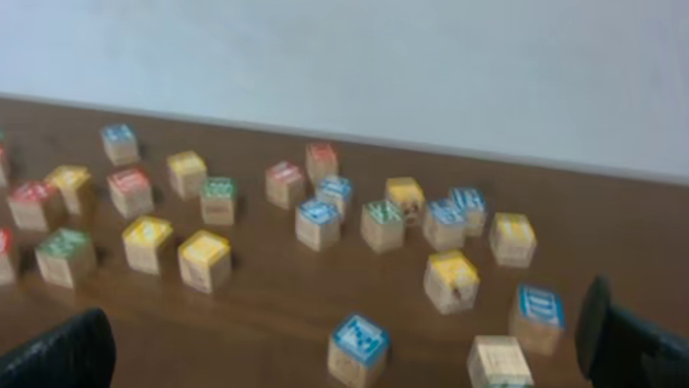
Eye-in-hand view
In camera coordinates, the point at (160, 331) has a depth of 13.4 inches.
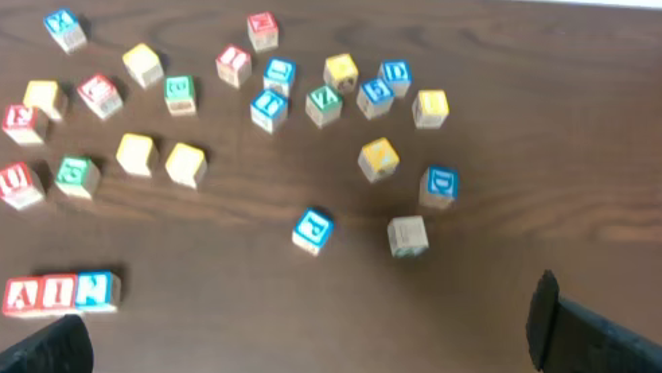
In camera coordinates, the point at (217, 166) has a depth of 18.5 inches.
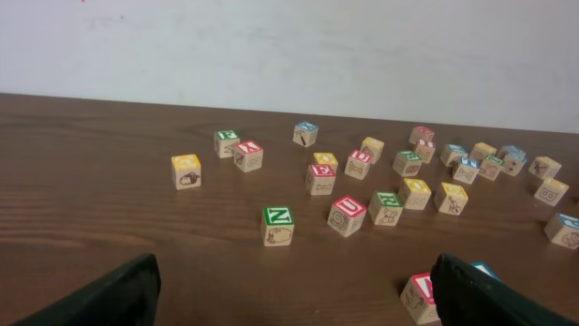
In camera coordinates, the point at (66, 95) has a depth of 21.5 inches.
